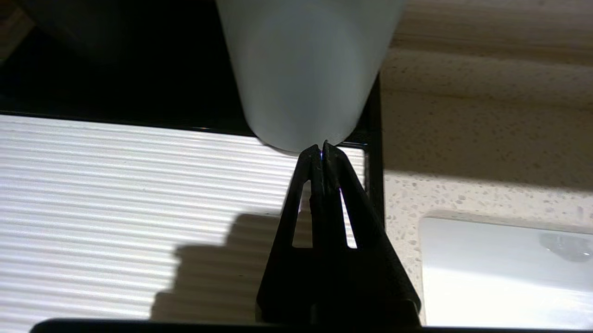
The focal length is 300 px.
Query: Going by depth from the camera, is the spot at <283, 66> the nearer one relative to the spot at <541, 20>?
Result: Yes.
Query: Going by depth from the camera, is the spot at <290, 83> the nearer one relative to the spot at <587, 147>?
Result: Yes.
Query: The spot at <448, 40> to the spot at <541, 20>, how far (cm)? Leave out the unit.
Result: 5.7
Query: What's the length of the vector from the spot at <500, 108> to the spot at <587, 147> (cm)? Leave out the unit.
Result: 6.8
